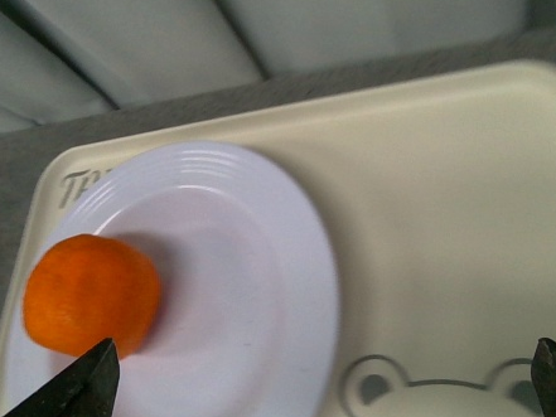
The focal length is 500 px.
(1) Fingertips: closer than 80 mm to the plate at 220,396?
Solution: Nope.
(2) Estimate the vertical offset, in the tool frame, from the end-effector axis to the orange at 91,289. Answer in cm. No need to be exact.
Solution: 9 cm down.
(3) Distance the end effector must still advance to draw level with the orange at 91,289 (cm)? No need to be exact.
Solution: About 14 cm.
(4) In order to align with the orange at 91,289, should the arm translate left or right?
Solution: Left.
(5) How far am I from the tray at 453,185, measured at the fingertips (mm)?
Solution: About 195 mm.
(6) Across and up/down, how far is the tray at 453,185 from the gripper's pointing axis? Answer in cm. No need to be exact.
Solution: 9 cm right / 4 cm down.
